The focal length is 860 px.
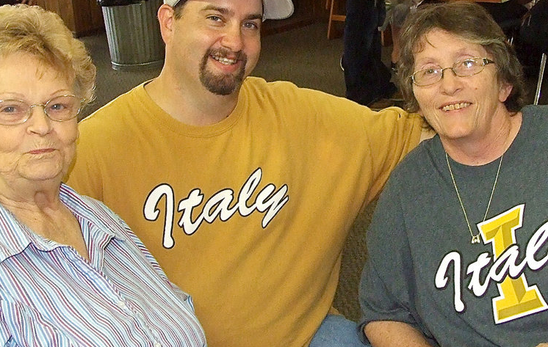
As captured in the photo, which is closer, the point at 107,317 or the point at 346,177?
the point at 107,317

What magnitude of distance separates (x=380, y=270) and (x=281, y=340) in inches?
12.0

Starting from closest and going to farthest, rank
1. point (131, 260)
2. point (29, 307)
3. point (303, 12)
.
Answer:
point (29, 307) < point (131, 260) < point (303, 12)

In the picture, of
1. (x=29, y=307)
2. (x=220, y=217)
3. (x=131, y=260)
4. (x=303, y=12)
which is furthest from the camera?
(x=303, y=12)

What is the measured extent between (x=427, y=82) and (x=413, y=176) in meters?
0.19

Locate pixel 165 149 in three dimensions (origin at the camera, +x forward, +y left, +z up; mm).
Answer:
(1866, 233, 52)

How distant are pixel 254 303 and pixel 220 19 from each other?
65 cm

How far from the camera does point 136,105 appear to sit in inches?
75.4

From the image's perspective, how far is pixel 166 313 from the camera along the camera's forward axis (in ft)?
4.87

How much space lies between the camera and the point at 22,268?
1332mm

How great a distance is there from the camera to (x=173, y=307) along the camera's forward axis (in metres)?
1.51

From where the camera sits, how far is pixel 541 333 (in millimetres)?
1637

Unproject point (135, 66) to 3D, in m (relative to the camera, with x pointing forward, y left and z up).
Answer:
(6.69, 1.06, 0.82)

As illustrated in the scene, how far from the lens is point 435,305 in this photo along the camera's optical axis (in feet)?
5.55

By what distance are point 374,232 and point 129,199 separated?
0.52 metres

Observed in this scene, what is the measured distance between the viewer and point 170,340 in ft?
4.75

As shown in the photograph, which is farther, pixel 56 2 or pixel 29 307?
pixel 56 2

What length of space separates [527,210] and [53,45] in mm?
913

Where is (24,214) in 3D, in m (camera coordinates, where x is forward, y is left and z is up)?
(1.47, 0.43, -0.07)

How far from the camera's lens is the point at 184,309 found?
1538mm

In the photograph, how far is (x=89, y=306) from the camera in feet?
4.46

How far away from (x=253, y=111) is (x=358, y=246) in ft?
5.78

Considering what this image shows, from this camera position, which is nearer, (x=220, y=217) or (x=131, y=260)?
(x=131, y=260)
